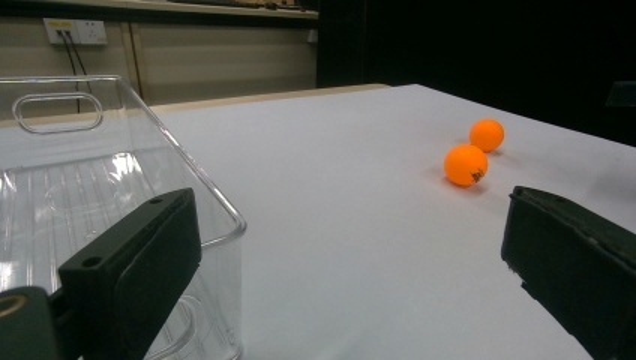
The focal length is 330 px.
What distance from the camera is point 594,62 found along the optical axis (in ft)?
2.467

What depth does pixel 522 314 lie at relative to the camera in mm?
192

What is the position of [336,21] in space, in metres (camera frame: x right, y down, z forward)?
(0.080, -0.691, 1.414)

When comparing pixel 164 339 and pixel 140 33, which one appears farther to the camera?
pixel 140 33

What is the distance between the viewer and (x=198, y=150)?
0.333m

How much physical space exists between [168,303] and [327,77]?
157.1 centimetres

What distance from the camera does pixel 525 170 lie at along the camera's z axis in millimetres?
372

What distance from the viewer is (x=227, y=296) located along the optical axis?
0.130m

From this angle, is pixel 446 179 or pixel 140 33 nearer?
pixel 446 179

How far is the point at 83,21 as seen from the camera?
1151 millimetres

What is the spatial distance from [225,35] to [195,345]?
1.578 meters

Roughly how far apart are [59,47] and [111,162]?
123.2 centimetres

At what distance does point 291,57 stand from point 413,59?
0.782 meters

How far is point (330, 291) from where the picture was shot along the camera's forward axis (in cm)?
19.3

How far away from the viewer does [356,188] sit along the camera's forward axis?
302mm

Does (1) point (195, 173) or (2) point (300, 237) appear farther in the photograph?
(2) point (300, 237)

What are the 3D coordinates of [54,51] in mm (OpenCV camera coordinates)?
(-945, -461, 1158)

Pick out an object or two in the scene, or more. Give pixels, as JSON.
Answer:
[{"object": "clear plastic bin", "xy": [90, 173]}]
